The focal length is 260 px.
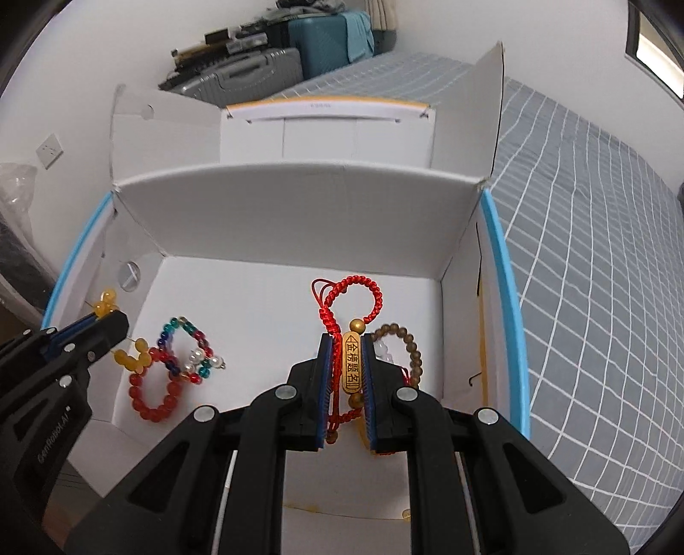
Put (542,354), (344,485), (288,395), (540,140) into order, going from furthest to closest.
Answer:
(540,140)
(542,354)
(344,485)
(288,395)

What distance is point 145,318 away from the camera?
231 millimetres

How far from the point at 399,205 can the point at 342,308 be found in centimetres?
10.6

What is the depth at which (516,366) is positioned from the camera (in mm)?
94

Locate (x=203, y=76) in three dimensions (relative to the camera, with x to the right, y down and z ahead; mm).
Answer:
(-416, -575, 492)

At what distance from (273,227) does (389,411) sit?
0.18 meters

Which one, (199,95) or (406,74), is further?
(406,74)

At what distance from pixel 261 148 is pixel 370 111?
17.9cm

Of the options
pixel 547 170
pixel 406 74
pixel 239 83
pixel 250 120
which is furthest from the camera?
pixel 406 74

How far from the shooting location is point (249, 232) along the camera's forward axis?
0.735 feet

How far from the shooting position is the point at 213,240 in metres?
0.24

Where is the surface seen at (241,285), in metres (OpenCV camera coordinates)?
(-0.109, 0.008, 0.251)

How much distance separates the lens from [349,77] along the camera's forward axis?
662mm

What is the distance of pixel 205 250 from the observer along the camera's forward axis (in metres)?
0.26

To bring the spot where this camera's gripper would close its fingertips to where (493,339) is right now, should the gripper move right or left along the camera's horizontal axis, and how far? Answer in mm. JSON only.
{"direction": "right", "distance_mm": 73}

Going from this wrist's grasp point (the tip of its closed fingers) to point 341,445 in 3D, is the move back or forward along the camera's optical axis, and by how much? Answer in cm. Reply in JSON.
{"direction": "forward", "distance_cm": 4.5}

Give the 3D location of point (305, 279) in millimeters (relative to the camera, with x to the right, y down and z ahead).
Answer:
(-42, 1, 253)

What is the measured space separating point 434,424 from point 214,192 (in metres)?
0.21

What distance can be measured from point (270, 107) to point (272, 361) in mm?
368

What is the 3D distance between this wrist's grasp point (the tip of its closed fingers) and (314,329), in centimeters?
10.2

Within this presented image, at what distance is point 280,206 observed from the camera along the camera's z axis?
0.19 metres

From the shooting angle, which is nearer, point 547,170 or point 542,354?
point 542,354

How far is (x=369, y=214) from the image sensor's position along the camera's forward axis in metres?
0.19

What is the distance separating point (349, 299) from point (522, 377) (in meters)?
0.17

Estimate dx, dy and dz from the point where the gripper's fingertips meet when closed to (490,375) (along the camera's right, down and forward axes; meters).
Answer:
(0.071, 0.013, -0.015)

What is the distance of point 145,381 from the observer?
0.633 ft

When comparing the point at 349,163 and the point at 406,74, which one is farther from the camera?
the point at 406,74
